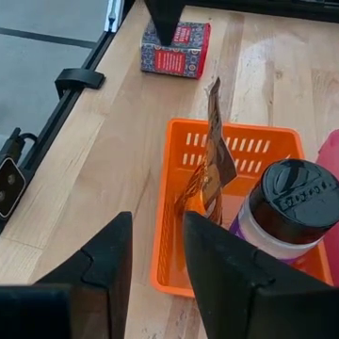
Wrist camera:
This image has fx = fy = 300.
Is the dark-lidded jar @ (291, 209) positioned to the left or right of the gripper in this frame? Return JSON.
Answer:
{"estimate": "right"}
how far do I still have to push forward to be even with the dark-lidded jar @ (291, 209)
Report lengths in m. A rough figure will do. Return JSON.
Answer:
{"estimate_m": 0.04}
